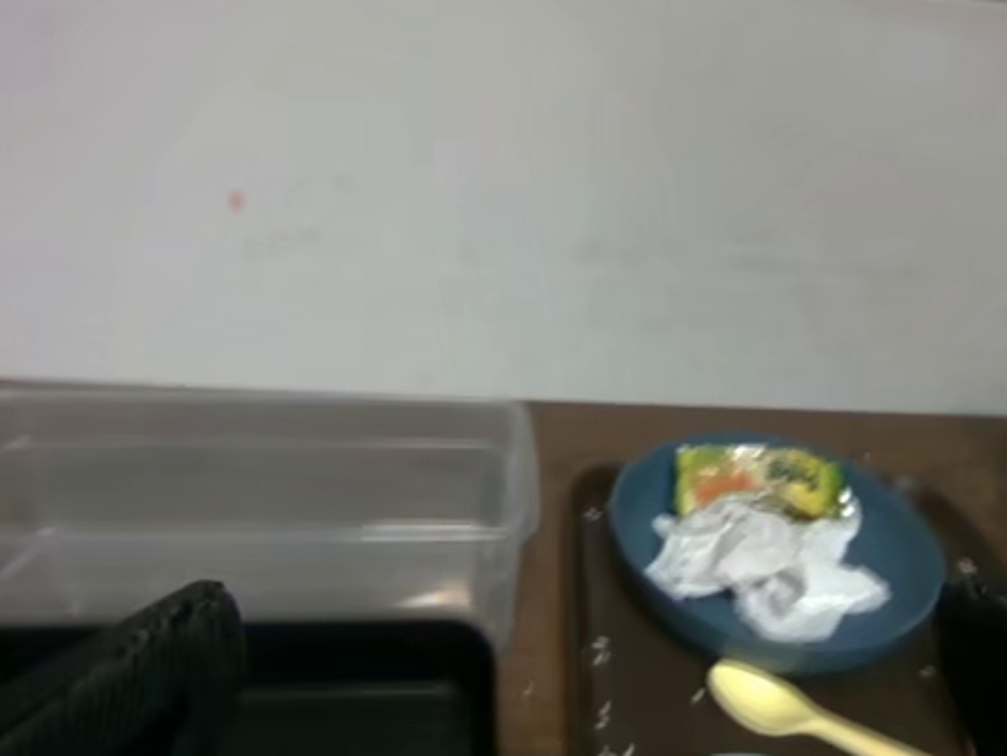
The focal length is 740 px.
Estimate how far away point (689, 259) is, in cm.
61.4
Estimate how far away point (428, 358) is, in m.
0.634
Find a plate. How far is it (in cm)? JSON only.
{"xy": [901, 560], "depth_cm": 47.0}
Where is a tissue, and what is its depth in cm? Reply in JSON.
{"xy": [775, 564], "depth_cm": 44.1}
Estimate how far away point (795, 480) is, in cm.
51.1
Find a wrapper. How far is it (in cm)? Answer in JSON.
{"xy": [763, 485], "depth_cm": 50.8}
